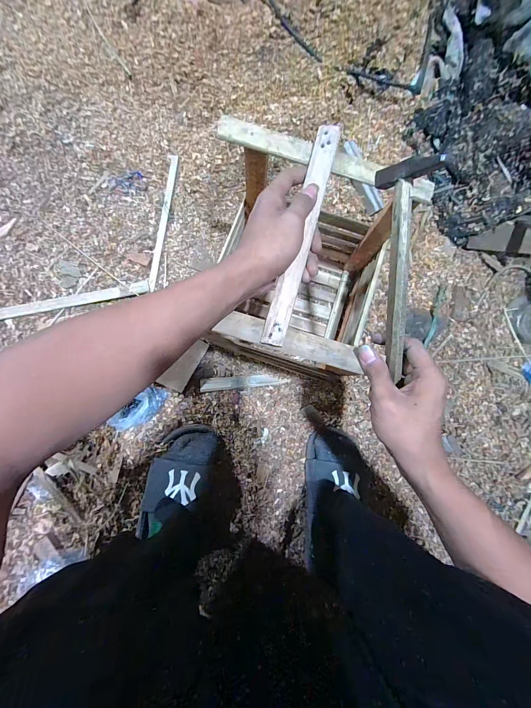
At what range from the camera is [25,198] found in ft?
1.756

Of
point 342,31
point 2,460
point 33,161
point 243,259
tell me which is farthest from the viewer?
point 33,161

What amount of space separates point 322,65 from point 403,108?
0.581 ft

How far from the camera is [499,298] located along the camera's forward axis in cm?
62.6

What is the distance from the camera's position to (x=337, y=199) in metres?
0.595

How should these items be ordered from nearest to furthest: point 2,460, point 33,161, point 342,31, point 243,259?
point 2,460 < point 243,259 < point 342,31 < point 33,161

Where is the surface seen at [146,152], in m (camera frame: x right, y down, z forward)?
(-0.245, -0.415, 0.592)

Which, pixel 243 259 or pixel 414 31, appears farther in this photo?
pixel 414 31

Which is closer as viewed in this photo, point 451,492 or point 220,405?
point 451,492

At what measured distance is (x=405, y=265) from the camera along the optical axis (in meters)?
0.282

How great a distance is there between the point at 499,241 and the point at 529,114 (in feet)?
0.711

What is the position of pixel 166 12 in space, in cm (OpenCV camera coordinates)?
(-19.2, -66.4, 55.9)

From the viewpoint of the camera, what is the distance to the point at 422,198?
0.329m

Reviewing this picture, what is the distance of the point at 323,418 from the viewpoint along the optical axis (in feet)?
1.807

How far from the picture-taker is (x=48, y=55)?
0.581m

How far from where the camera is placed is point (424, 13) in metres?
0.533

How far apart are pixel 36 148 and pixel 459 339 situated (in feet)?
3.067

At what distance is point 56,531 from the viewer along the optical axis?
19.46 inches

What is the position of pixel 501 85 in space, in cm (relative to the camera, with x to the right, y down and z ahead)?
(44.6, -50.8, 54.5)

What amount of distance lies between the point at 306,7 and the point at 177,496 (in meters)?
0.876

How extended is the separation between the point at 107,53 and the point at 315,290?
644 mm

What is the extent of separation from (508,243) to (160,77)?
2.567 feet

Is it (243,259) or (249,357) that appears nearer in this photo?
(243,259)
